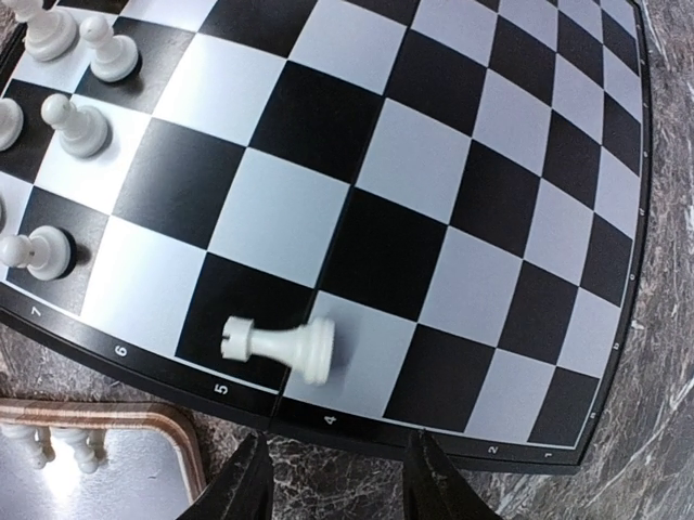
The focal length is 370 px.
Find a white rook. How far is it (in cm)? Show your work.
Position in the image: (305, 347)
Edge pixels: (223, 338), (331, 353)
Span in the image = sqrt((331 - 223)^2 + (353 - 338)^2) = 109 px
Real span ≈ 2.9 cm
Distance from the camera = focal length * real span / span in the image = 370 * 2.9 / 109 = 9.8 cm
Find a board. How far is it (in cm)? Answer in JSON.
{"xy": [420, 173], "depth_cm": 11.0}
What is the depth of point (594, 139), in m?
0.126
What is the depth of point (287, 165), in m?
0.103
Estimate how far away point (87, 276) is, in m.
0.091
